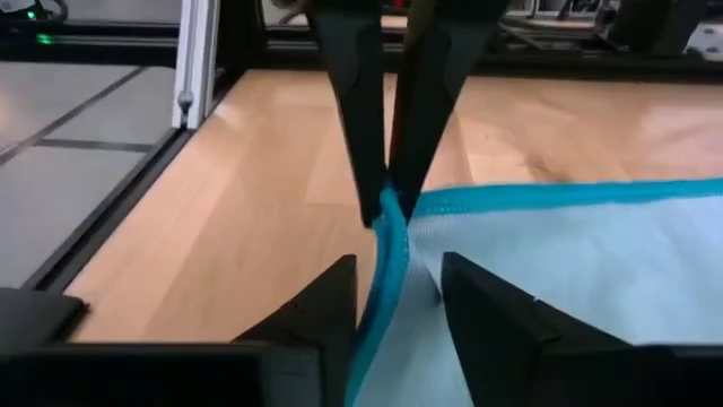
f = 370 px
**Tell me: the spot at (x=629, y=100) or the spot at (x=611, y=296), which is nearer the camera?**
The spot at (x=611, y=296).

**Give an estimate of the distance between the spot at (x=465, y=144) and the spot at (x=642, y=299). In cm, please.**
Roughly 13 centimeters in a straight line.

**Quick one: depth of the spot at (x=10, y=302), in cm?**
The depth is 14 centimeters.

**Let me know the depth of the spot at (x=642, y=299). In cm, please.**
That's 15 centimeters.

